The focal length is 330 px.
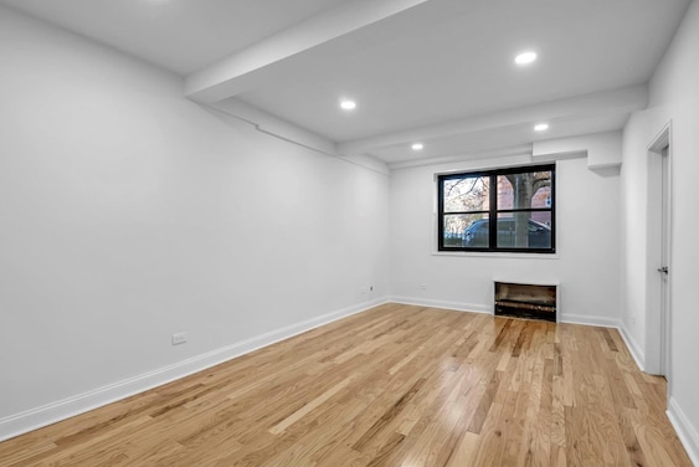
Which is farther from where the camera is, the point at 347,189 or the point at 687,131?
the point at 347,189

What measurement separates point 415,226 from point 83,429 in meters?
5.15

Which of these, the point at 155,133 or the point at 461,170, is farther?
the point at 461,170

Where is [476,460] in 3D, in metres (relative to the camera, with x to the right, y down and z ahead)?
(0.70, 1.25, 1.77)

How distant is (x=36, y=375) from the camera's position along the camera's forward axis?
220 centimetres

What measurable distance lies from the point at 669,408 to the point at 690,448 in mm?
478

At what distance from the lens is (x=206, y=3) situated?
2.12m

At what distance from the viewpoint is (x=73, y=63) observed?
95.1 inches

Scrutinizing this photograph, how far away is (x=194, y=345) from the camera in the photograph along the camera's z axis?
10.2 ft

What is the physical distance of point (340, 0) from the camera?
6.79ft

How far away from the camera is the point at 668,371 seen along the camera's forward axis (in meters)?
2.31

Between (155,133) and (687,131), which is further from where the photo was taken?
(155,133)

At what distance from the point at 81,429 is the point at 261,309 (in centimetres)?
182

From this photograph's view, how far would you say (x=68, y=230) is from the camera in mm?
2357

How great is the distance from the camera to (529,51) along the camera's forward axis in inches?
100

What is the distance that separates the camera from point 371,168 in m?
5.82

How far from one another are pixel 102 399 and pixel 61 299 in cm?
81

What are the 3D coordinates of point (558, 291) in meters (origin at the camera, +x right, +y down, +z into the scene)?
(3.05, 0.85, 4.70)

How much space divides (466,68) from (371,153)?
2.83 meters

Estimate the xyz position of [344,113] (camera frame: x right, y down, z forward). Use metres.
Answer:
(-0.05, -1.39, 3.87)

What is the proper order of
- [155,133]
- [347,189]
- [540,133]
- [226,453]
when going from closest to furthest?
1. [226,453]
2. [155,133]
3. [540,133]
4. [347,189]

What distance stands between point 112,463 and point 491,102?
13.9ft

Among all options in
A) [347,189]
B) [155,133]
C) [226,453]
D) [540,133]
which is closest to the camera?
[226,453]
